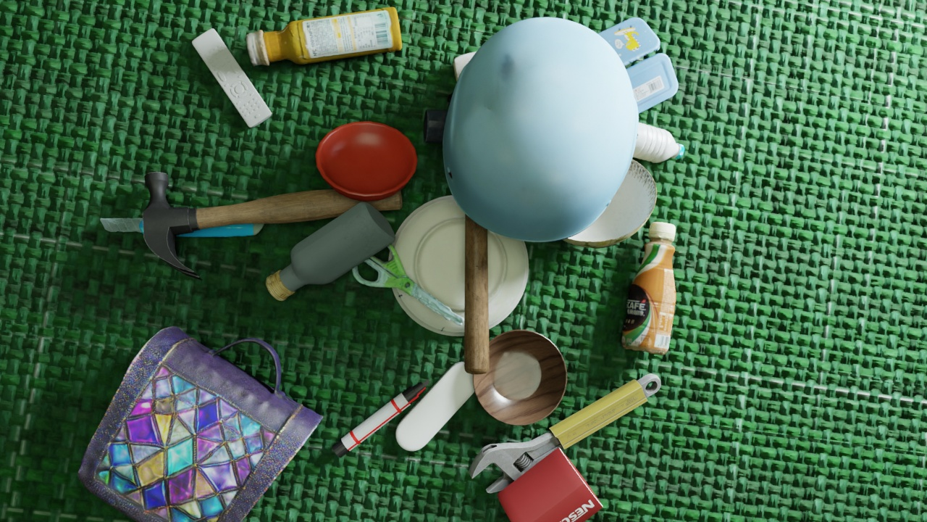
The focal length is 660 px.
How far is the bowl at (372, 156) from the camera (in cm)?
81.9
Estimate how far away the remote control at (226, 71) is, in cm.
83.6
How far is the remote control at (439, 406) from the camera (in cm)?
84.6
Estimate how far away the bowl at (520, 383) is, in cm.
84.6
